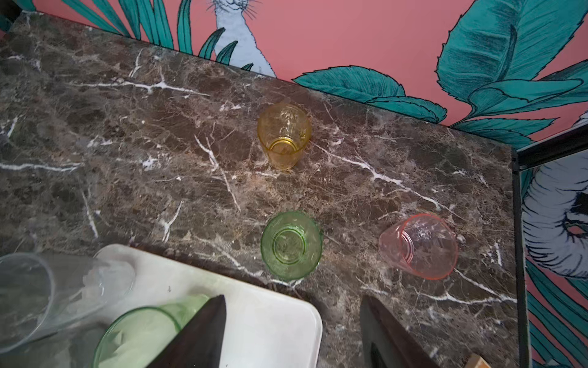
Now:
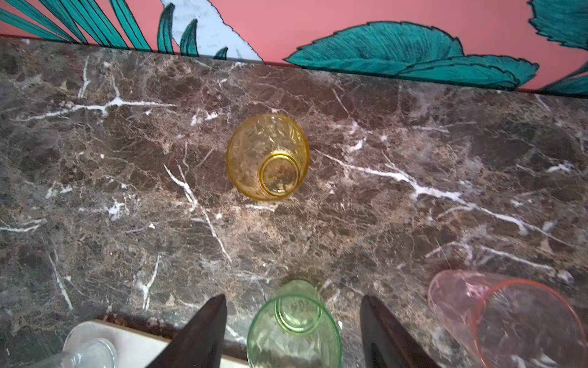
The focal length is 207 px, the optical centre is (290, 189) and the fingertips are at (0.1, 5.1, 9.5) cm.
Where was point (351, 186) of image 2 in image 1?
[332, 168]
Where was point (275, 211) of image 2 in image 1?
[277, 178]
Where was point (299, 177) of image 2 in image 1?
[297, 157]
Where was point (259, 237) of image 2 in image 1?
[264, 195]
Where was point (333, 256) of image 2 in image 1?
[316, 213]
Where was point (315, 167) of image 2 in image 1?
[308, 152]
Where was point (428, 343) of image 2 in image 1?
[377, 277]
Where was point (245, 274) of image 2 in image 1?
[250, 220]
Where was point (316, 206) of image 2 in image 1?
[307, 178]
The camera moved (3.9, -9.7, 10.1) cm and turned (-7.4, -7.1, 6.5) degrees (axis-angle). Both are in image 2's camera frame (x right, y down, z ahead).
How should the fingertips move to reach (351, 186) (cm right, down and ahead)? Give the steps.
Same point in image 1: (332, 168)
Lens distortion: small
Corrected for the turn = (332, 168) rotated by (7.4, 7.1, -6.5) degrees = (356, 133)
Shift in y = 133 - 186 = -53 px
Pixels from centre = 133 - 189 = -56 px
Depth = (focal length * move down - pixels from centre * move ahead) / shift = (207 * (-9.7) - (-56) * 10.1) / (-53) = (-2007.9 - (-565.6)) / (-53) = -1442.3 / (-53) = 27.2 cm
Right of the camera = (x - centre x) * depth / focal length = (351 - 290) * 27.2 / 207 = 8.0 cm
Down from the camera = (y - centre y) * depth / focal length = (186 - 189) * 27.2 / 207 = -0.4 cm
Offset = (right, down, depth) - fingertips = (8.0, -0.4, 27.2) - (0.1, 5.1, 9.5) = (7.9, -5.5, 17.7) cm
Between the fingers? no
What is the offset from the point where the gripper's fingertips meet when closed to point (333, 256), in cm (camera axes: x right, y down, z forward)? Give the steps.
Same point in image 1: (316, 213)
Lens distortion: small
Corrected for the turn = (316, 213) rotated by (7.4, 7.1, -6.5) degrees = (343, 182)
Shift in y = 182 - 256 = -74 px
Pixels from centre = 182 - 189 = -7 px
Depth = (focal length * move down - pixels from centre * move ahead) / shift = (207 * (-9.7) - (-7) * 10.1) / (-74) = (-2007.9 - (-70.7)) / (-74) = -1937.2 / (-74) = 26.2 cm
Right of the camera ~ 5.4 cm
Down from the camera ~ 7.9 cm
Offset = (right, down, depth) - fingertips = (5.4, 7.9, 26.2) - (0.1, 5.1, 9.5) = (5.3, 2.8, 16.7) cm
Between the fingers? no
